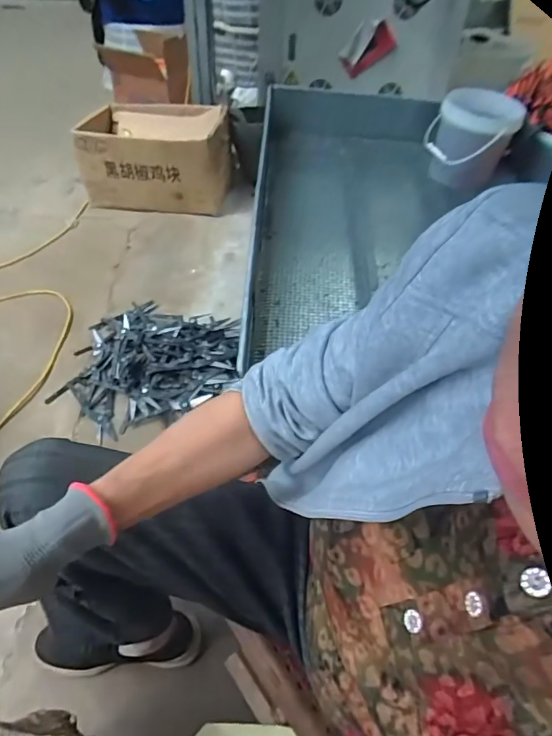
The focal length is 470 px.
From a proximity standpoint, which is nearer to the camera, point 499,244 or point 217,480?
point 499,244

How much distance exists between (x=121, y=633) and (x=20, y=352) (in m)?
0.959

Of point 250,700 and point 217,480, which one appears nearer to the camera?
point 217,480

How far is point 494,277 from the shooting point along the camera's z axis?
245mm

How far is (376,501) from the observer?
0.275m

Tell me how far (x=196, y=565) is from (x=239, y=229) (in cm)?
129.9

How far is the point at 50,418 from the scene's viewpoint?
1.033m

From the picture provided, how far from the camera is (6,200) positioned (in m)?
1.746

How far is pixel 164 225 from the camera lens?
1593 mm

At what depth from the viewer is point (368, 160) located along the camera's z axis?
1511mm

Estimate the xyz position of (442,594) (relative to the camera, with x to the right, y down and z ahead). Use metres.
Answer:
(0.092, 0.125, 0.259)

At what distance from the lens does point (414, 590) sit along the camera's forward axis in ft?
0.896

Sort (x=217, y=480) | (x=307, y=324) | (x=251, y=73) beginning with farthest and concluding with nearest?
(x=251, y=73) > (x=307, y=324) > (x=217, y=480)

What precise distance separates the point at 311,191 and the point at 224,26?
1156 mm

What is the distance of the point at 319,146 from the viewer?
153.7cm

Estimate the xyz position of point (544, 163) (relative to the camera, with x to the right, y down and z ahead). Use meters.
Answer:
(0.887, -0.677, 1.552)

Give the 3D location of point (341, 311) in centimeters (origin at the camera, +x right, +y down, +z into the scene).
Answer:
(15.7, -13.5, 112.5)

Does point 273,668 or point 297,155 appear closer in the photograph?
point 273,668

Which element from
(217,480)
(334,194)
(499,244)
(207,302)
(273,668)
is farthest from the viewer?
(334,194)

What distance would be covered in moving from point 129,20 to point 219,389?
2.076 metres

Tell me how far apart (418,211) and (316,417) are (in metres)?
1.194

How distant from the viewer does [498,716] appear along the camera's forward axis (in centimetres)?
22.5

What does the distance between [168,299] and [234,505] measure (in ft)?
3.078
